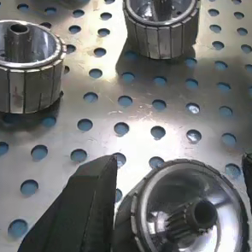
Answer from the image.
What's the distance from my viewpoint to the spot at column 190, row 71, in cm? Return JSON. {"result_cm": 16.2}
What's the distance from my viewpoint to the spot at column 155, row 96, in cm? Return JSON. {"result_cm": 15.2}
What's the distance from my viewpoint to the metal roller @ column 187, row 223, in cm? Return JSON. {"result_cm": 9.1}
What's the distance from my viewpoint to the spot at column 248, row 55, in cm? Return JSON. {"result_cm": 17.1}
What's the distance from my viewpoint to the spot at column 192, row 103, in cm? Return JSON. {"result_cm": 15.0}
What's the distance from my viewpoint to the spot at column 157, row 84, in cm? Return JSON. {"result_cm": 15.7}
